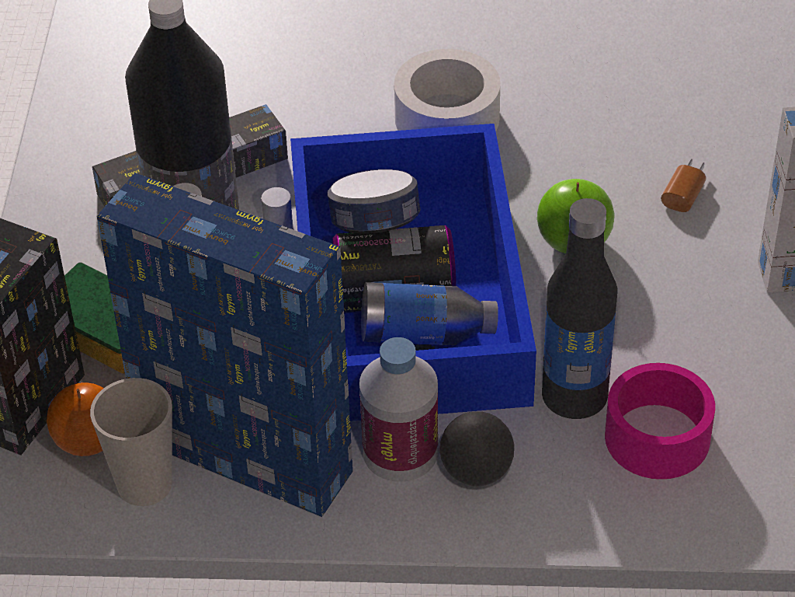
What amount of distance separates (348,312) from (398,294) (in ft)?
0.293

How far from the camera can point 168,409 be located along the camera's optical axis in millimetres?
1657

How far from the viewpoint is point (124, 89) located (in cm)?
209.5

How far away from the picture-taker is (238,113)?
6.780 ft

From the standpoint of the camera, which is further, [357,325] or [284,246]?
[357,325]

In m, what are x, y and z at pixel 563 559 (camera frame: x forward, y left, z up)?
(1.670, -0.140, -0.220)

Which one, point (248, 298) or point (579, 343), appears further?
point (579, 343)

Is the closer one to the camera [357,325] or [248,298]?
[248,298]

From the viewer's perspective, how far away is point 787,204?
5.879ft

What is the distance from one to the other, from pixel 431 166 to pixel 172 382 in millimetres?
412

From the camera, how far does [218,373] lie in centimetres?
163.0

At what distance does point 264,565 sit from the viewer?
167.9 cm

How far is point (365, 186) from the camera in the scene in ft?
6.077

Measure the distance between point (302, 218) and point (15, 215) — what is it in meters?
0.314

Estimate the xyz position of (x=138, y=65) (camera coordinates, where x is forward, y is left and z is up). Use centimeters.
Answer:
(172.7, 22.6, 20.3)

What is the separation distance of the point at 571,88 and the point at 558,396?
44.9 cm

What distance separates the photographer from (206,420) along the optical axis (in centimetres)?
168.7
